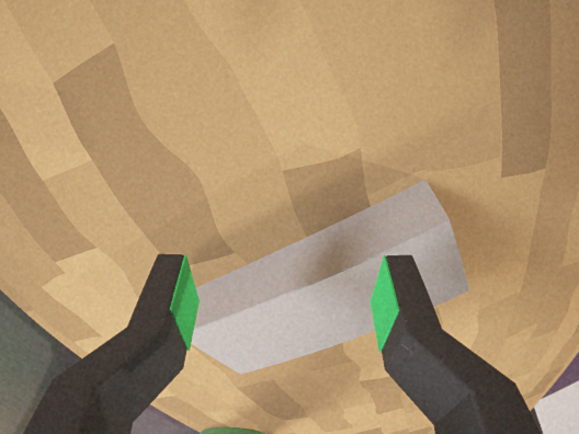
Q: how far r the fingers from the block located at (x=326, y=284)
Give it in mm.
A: I'd put it at 45 millimetres.
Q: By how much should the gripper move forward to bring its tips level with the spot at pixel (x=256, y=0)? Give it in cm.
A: About 5.5 centimetres along the axis.
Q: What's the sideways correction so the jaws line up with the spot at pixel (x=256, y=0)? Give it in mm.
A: Probably 11 millimetres to the left.
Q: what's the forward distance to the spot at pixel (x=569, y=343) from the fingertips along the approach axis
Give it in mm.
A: The spot at pixel (x=569, y=343): 70 millimetres.
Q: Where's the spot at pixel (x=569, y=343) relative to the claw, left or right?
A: Confirmed: right.
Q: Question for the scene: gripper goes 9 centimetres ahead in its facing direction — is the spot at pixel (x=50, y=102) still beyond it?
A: no
